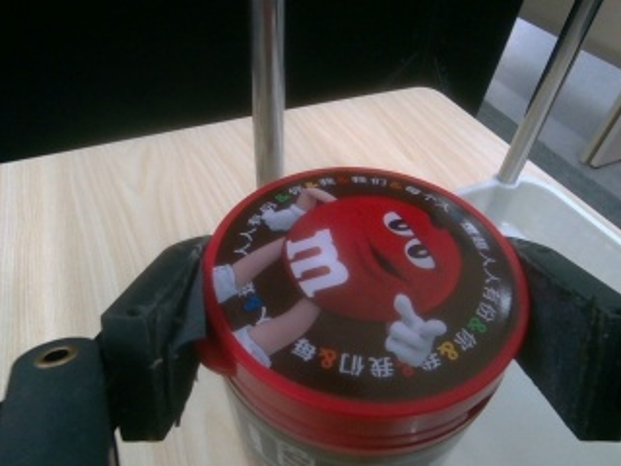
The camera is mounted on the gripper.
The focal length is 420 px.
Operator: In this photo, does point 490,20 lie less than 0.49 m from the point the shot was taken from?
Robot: no
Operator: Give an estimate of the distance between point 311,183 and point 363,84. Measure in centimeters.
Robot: around 105.5 cm
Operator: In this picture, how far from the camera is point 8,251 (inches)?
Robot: around 12.0 in
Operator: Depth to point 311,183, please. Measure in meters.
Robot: around 0.100 m
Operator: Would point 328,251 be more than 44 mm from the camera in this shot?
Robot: yes
